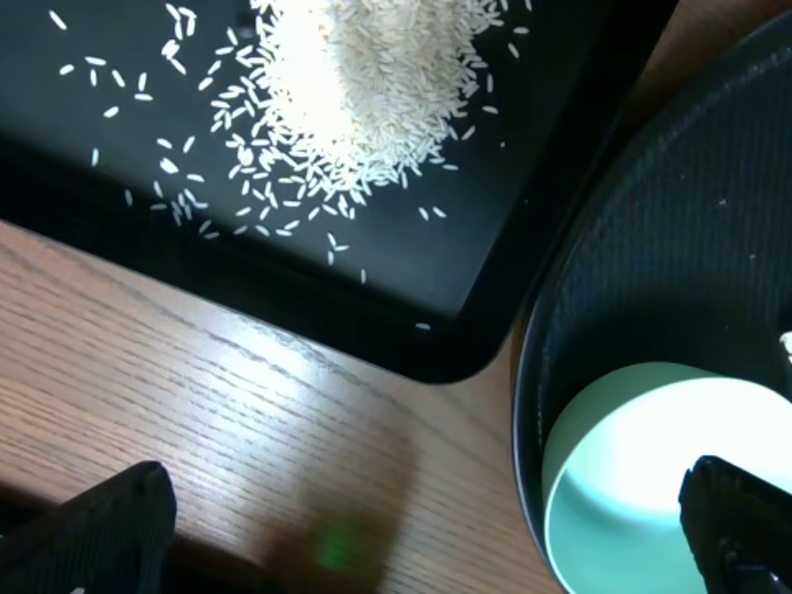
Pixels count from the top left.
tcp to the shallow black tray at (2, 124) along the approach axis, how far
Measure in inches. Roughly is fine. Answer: Around 6in forward.
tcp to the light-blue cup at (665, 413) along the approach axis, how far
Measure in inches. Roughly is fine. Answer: Around 5in forward.
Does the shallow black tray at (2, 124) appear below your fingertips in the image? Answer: No.
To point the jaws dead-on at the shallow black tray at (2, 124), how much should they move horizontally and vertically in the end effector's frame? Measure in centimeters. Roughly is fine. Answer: You'd move 16cm left and 4cm up.
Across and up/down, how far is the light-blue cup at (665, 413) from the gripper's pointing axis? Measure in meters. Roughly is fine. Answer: The gripper should go 0.11m right and 0.09m down.
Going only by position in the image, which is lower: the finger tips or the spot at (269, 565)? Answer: In the image, the spot at (269, 565) appears lower than the finger tips.
